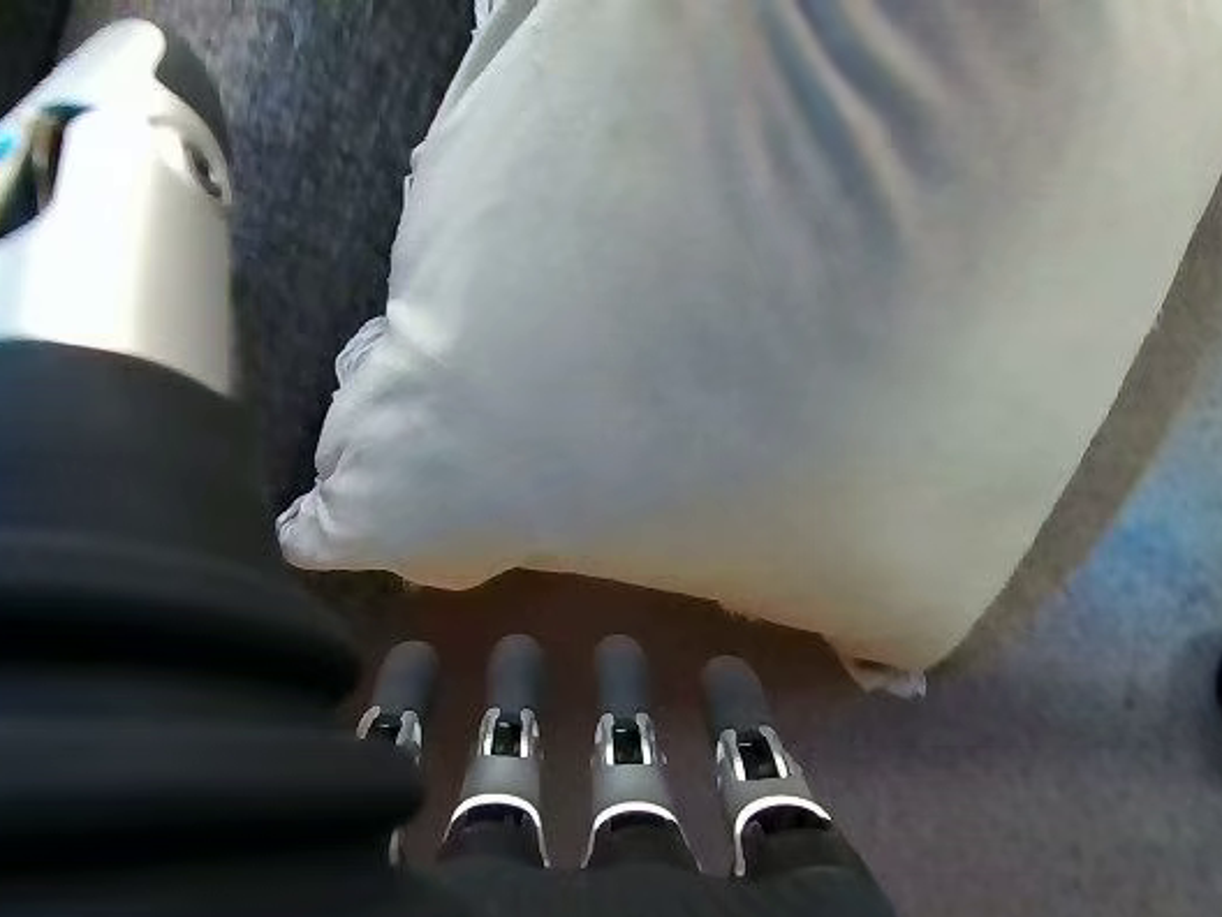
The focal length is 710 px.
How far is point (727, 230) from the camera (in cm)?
25.8
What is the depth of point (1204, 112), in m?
0.284
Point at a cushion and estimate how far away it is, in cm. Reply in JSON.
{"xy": [829, 304], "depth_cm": 27.6}
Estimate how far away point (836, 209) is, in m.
0.266
